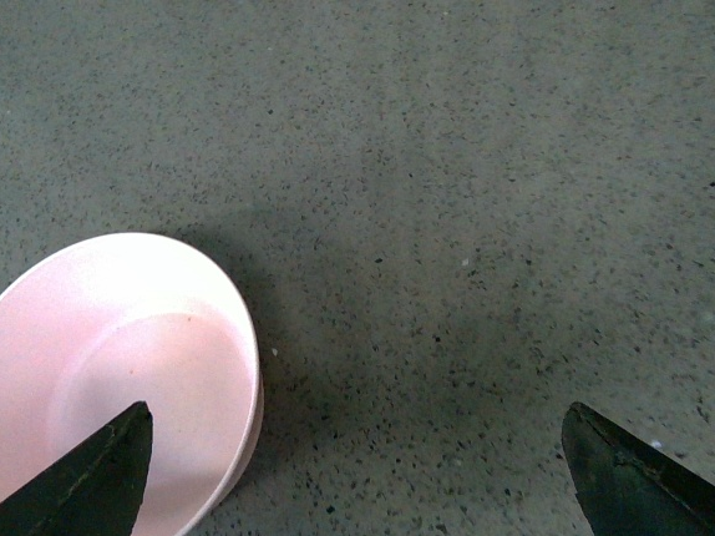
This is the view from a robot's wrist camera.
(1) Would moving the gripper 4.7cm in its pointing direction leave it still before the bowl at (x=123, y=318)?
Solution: yes
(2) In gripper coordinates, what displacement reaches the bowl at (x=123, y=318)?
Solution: 9.4cm left, 4.6cm down, 11.2cm forward
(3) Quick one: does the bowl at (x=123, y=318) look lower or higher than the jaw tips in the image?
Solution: higher
